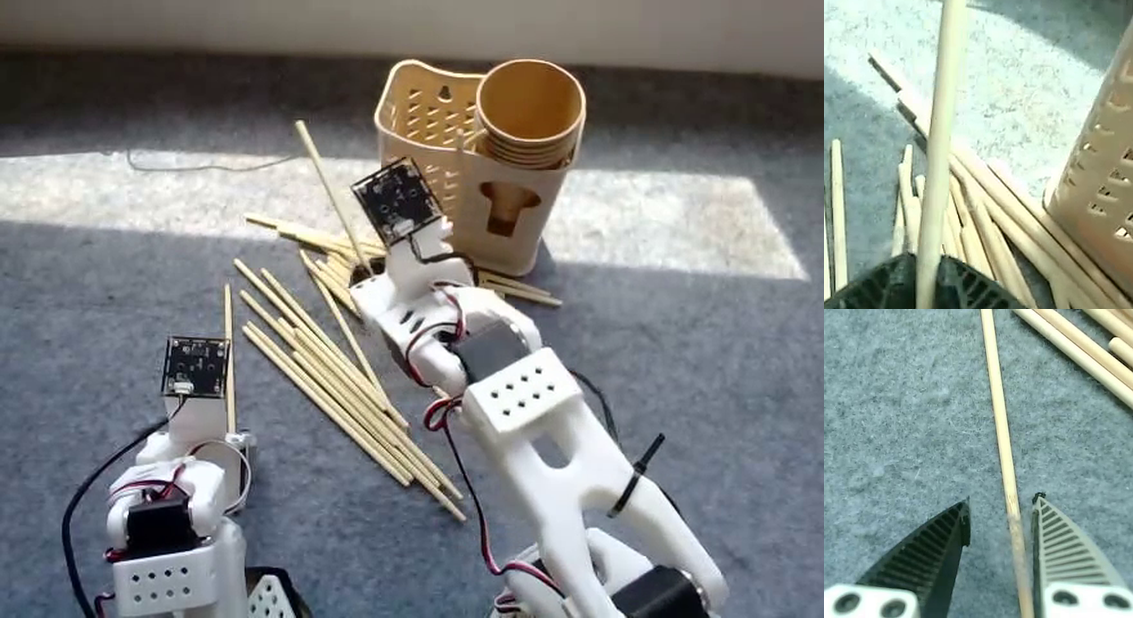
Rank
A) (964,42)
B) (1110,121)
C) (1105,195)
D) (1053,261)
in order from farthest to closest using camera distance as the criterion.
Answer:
1. (964,42)
2. (1053,261)
3. (1105,195)
4. (1110,121)

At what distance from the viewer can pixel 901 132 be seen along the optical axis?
275 millimetres

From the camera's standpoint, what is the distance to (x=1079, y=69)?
30.6cm

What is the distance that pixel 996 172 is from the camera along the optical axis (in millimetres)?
266

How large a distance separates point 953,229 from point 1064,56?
0.425 ft

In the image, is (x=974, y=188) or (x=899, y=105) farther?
(x=899, y=105)

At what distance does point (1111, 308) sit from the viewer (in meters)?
0.233

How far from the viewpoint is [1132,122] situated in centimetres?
17.3

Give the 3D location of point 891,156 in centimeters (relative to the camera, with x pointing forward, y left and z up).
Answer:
(26.8, 4.6, -0.1)

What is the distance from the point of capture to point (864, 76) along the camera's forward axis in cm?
29.0

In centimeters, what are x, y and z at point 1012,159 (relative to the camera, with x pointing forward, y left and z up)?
(27.4, -1.8, -0.3)

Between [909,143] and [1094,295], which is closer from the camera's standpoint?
[1094,295]

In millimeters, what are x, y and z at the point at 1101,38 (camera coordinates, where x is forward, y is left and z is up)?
(318, -75, 71)

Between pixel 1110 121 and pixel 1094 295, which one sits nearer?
pixel 1110 121

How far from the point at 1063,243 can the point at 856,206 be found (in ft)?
0.340

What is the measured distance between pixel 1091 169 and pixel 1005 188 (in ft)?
0.195

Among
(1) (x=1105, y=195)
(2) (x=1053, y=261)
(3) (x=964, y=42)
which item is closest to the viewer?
(1) (x=1105, y=195)

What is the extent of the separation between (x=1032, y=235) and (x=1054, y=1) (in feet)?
0.524

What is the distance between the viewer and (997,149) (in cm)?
27.6

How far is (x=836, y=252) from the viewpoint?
9.31 inches

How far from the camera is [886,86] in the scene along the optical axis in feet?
0.945

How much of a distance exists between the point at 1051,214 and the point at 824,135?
126 millimetres
